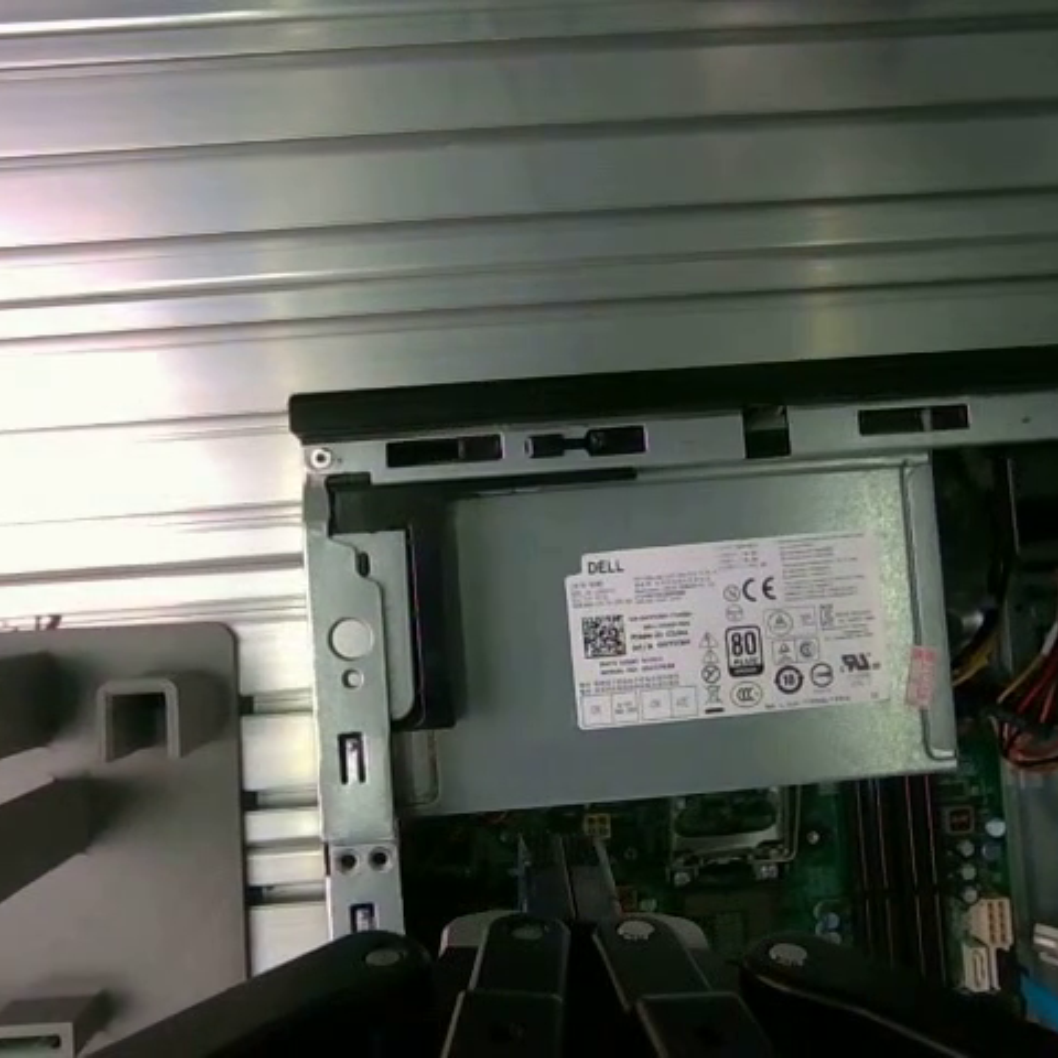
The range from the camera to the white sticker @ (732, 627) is 21 centimetres.
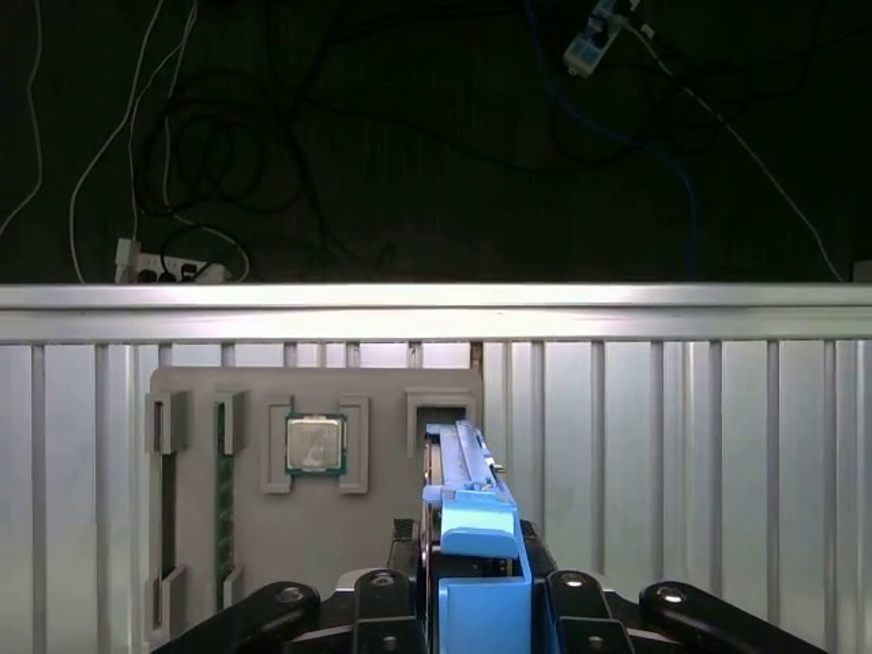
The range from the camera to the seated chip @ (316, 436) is 32 centimetres.
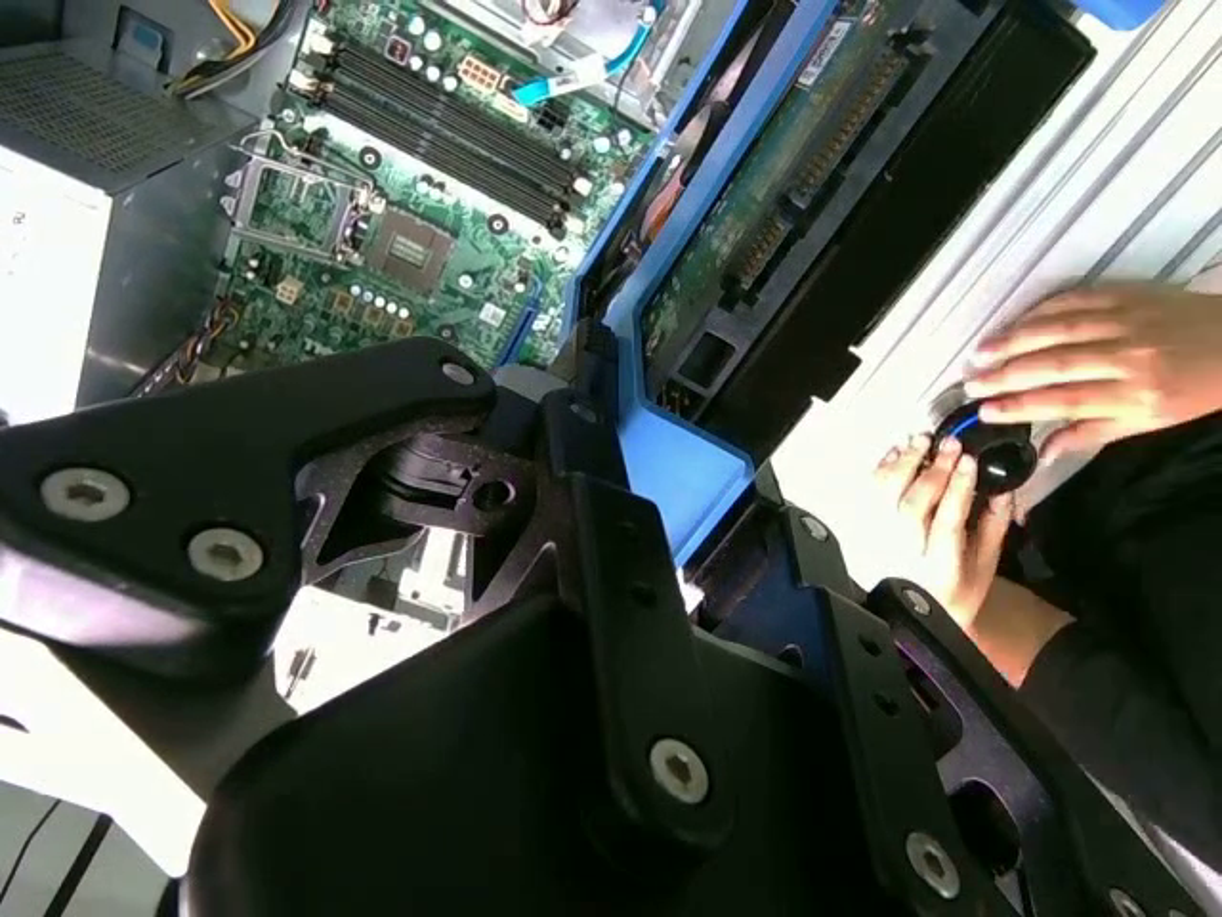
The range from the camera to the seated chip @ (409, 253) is 43 centimetres.
